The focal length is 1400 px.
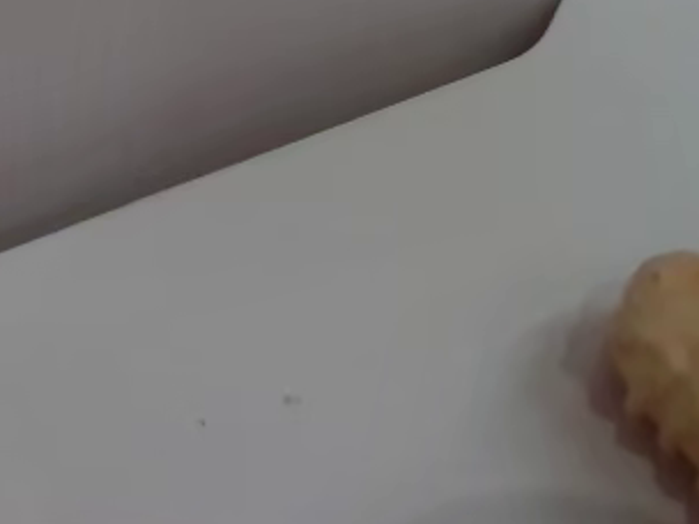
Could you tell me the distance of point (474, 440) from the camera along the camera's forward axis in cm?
37.9

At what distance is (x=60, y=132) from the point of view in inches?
16.10

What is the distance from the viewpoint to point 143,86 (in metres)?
0.414

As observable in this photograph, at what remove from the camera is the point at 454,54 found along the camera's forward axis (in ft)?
1.636

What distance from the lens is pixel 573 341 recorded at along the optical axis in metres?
0.405

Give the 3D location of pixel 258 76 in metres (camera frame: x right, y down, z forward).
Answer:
(-0.029, -0.059, 0.443)

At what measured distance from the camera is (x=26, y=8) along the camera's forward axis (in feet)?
1.192

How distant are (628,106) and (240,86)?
0.133 metres

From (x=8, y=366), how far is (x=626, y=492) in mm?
166

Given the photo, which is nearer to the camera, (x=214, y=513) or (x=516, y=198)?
(x=214, y=513)

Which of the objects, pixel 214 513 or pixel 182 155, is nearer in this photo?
pixel 214 513

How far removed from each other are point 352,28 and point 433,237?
0.261 ft

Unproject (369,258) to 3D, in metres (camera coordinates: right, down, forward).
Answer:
(0.006, -0.001, 0.413)

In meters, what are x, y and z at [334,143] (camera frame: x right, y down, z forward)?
(-0.005, -0.037, 0.440)

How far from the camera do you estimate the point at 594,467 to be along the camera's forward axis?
0.380m

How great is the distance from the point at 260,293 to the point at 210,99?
74mm

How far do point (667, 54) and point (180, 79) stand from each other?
179 millimetres

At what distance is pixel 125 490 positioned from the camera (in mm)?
353

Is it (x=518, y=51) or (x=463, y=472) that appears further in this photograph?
(x=518, y=51)

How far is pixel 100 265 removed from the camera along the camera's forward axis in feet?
1.299

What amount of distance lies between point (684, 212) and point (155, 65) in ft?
0.564
